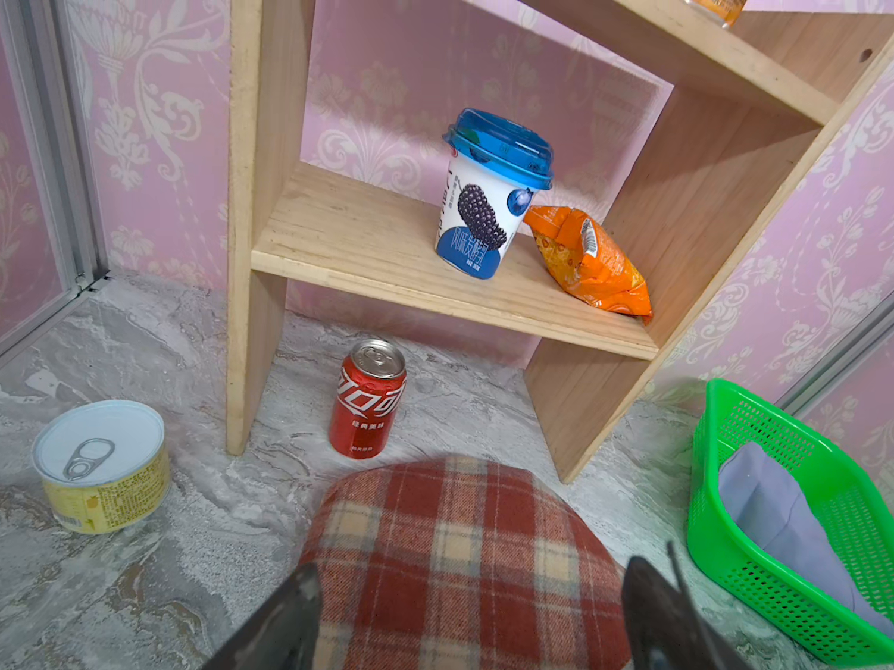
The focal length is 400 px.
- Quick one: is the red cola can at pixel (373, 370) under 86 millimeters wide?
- Yes
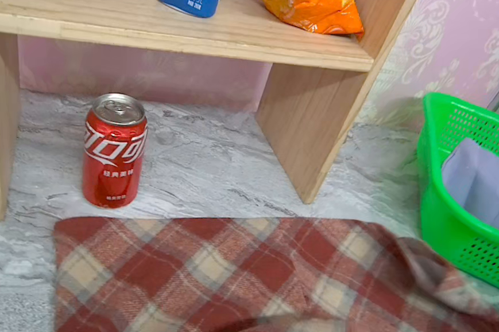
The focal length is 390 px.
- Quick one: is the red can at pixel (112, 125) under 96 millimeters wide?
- Yes
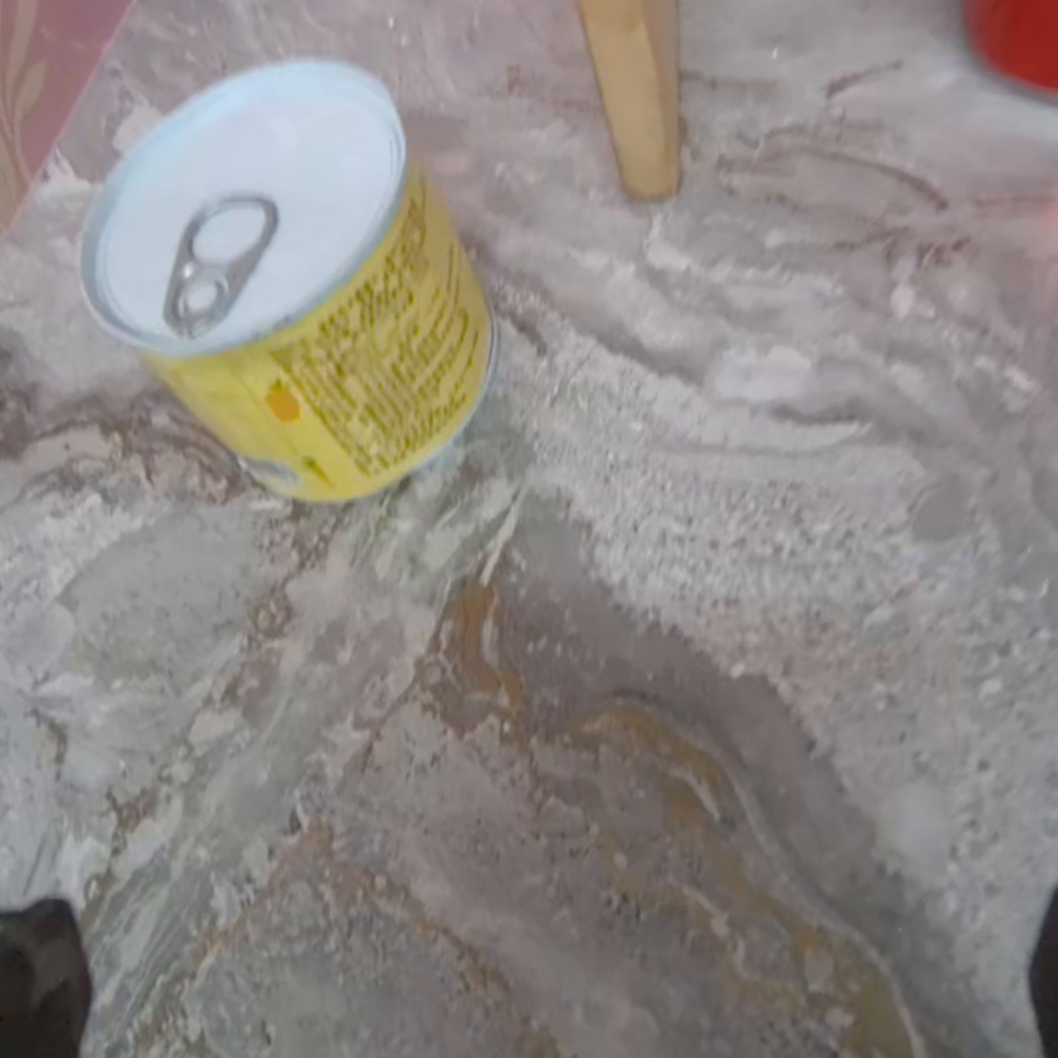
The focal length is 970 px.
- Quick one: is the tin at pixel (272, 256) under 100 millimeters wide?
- Yes
